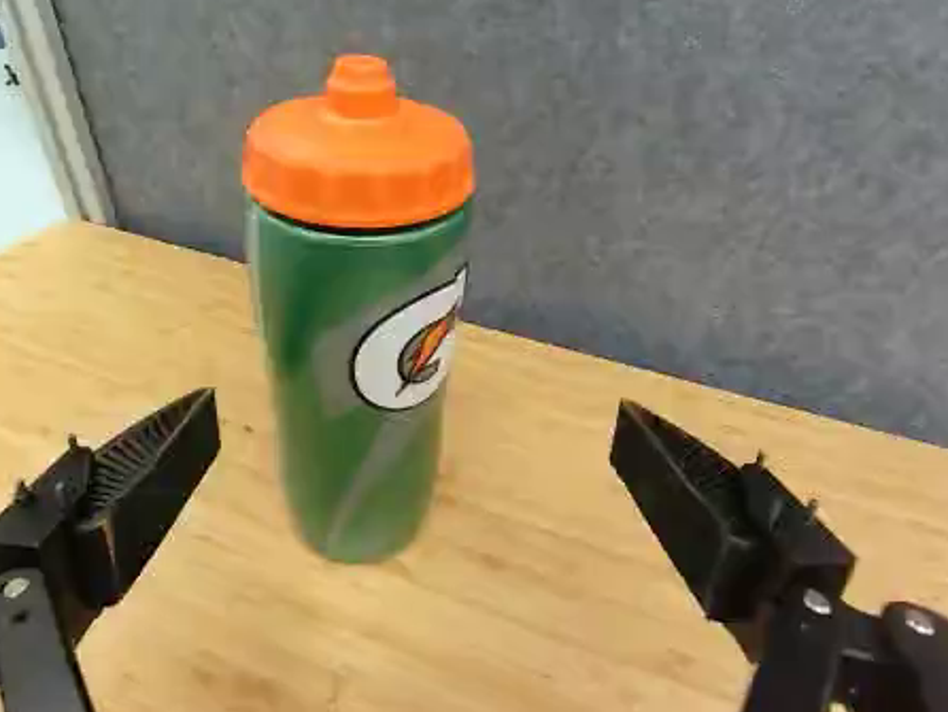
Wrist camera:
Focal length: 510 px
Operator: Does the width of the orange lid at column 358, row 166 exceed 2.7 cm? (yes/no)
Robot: Yes.
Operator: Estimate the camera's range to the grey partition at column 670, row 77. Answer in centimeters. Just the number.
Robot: 28.8
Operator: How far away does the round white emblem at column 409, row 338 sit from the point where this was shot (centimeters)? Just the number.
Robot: 16.4
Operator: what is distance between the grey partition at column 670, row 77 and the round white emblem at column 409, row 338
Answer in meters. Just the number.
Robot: 0.238
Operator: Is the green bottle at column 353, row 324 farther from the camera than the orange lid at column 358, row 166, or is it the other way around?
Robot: green bottle
